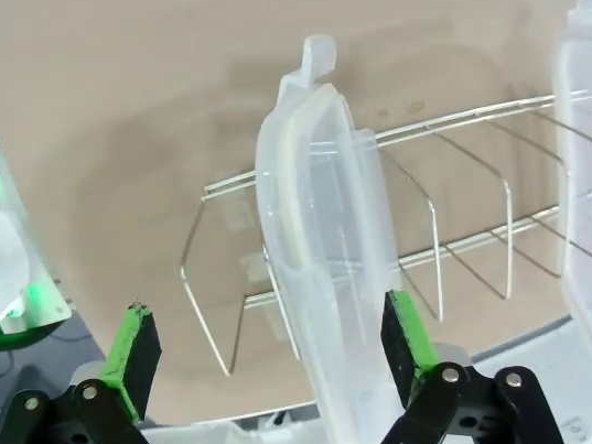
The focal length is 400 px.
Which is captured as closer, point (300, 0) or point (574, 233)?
point (300, 0)

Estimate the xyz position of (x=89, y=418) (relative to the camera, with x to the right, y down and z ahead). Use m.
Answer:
(-0.048, 0.046, 0.078)

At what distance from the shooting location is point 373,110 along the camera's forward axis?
0.797 feet

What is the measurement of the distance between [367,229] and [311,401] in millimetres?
170

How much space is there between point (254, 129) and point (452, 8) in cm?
15.2

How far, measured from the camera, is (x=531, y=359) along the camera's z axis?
1.308 meters

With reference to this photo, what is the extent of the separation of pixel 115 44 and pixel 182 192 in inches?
4.19

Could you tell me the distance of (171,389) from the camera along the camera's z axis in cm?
32.0

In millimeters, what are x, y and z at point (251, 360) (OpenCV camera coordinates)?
(-35, 112, 310)

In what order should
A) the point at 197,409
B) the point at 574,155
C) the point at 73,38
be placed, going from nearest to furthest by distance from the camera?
the point at 73,38, the point at 574,155, the point at 197,409

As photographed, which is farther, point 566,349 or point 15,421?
point 566,349

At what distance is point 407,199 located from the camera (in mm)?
265

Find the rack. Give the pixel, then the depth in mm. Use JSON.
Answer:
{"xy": [455, 225], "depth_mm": 274}

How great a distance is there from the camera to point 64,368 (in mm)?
1406

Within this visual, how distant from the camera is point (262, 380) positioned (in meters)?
0.318

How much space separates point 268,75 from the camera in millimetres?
231

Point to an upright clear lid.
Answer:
[312, 235]

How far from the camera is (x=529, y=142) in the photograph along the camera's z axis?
9.97 inches

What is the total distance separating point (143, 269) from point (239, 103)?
13.6 centimetres
